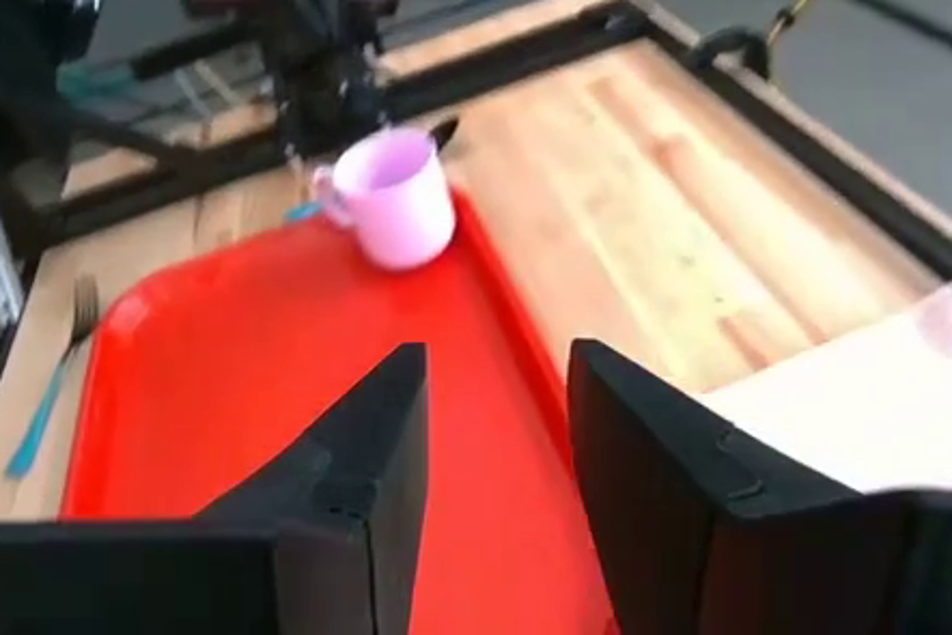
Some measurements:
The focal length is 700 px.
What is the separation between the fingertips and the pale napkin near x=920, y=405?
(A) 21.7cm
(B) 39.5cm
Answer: B
